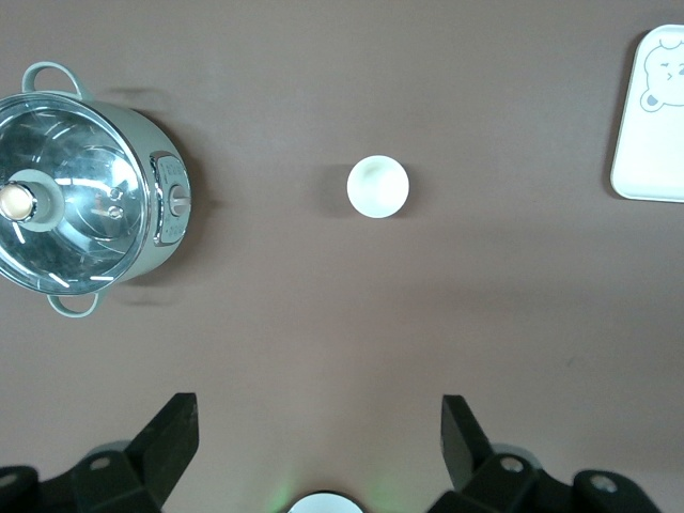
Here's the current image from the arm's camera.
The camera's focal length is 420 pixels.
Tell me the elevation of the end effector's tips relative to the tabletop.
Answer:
Roughly 18.3 inches.
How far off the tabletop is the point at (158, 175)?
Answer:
Roughly 4.3 inches.
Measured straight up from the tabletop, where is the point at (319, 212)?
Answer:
Roughly 0.0 inches.
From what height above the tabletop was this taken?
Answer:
Roughly 24.1 inches.
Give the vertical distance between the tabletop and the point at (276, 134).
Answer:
Roughly 0.0 inches.
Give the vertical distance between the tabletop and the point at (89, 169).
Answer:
Roughly 2.6 inches.
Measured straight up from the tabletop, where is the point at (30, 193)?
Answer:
Roughly 7.3 inches.
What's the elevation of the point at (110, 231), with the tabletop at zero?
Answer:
Roughly 2.8 inches.
